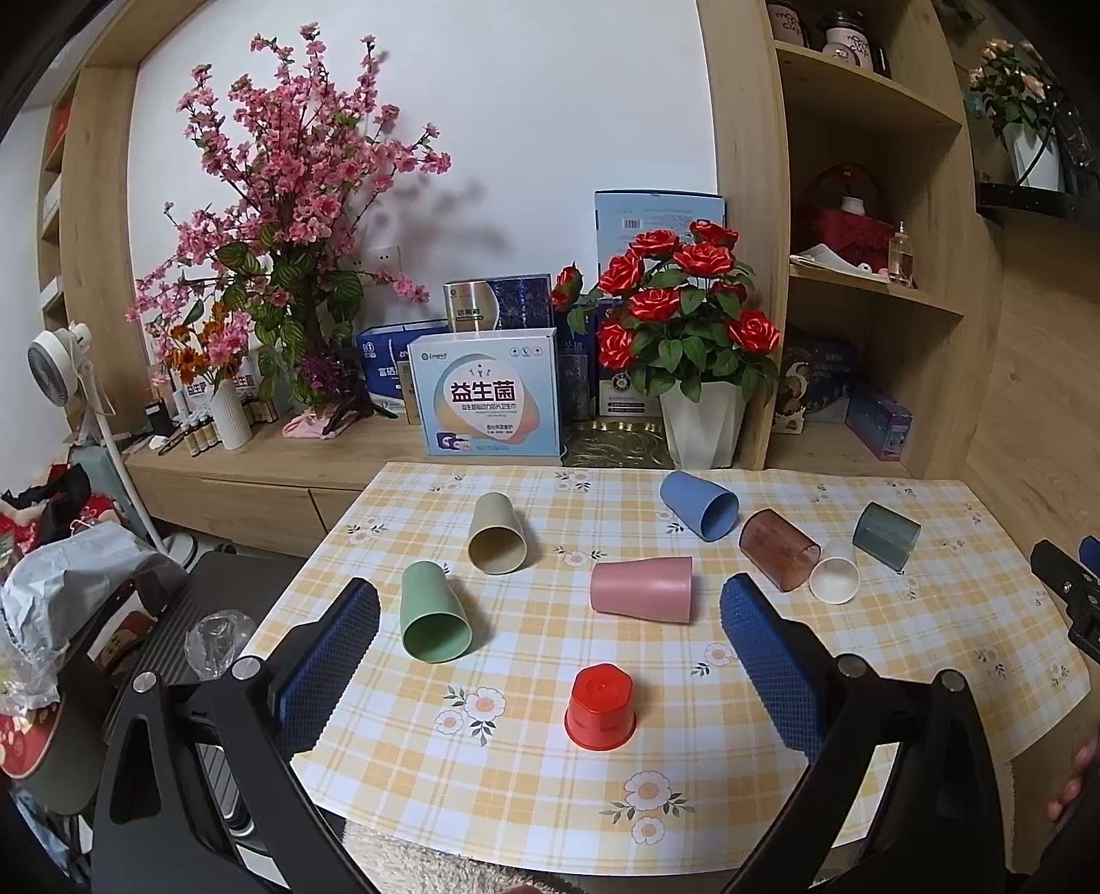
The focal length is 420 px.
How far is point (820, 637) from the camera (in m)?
0.37
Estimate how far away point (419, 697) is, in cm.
35.1
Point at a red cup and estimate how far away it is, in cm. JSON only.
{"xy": [601, 718], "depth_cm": 27.8}
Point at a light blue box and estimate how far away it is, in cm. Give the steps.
Pixel: (487, 389)
Opposite edges: (417, 400), (557, 392)
Span in pixels = √((557 − 417)² + (400 − 392)²) = 140 px
Actual span ≈ 26.6 cm
Distance = focal length × actual span ÷ span in pixels = 420 × 26.6 ÷ 140 = 79.8 cm
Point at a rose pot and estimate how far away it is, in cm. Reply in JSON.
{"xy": [705, 430], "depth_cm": 65.8}
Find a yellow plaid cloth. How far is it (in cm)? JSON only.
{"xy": [460, 758], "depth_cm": 29.5}
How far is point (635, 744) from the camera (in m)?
0.30
